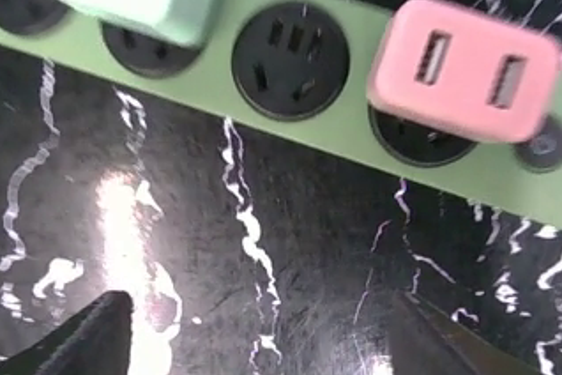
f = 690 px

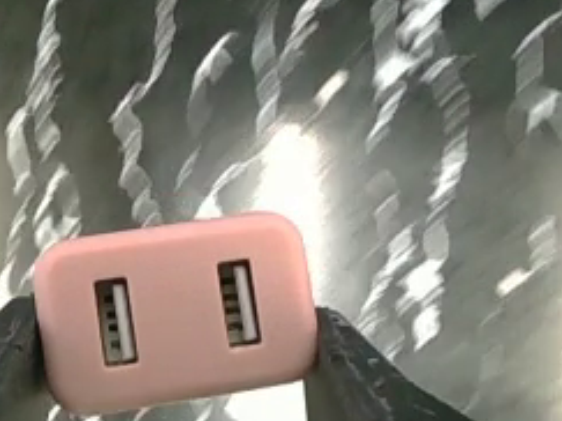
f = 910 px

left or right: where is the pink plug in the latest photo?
Left
